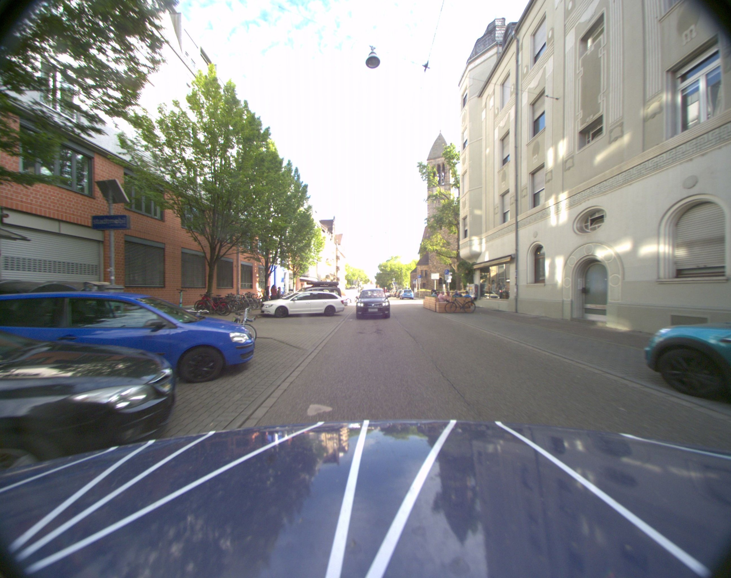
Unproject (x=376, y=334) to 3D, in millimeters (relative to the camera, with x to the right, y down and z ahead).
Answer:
(334, 1589, 9486)

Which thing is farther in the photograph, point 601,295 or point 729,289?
point 601,295

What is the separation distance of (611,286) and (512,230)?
703cm

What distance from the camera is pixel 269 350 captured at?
7.16 metres

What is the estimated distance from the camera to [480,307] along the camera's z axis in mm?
19179

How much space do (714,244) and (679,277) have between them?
109 centimetres

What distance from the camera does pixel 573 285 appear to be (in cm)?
1047

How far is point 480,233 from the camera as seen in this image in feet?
62.4

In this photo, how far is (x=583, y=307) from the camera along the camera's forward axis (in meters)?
10.3

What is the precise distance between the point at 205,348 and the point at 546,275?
44.7 ft

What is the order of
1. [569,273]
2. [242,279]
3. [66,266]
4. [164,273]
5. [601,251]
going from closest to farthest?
[601,251], [569,273], [66,266], [164,273], [242,279]

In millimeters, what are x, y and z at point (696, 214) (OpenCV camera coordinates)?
(8569, -1997, 6678)

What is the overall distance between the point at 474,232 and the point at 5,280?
23.1 metres

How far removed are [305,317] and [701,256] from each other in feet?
49.0

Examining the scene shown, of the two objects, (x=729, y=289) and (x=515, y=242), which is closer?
(x=729, y=289)

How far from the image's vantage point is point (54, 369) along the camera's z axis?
8.09ft

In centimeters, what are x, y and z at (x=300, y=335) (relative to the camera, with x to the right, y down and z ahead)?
(-237, 157, 914)

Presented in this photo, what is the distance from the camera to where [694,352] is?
3.24m

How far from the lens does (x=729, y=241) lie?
19.3 feet

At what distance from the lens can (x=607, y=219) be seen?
361 inches

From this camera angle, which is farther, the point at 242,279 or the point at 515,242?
the point at 242,279

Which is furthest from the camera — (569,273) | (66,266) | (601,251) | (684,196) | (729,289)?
(66,266)

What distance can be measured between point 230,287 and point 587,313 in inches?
911
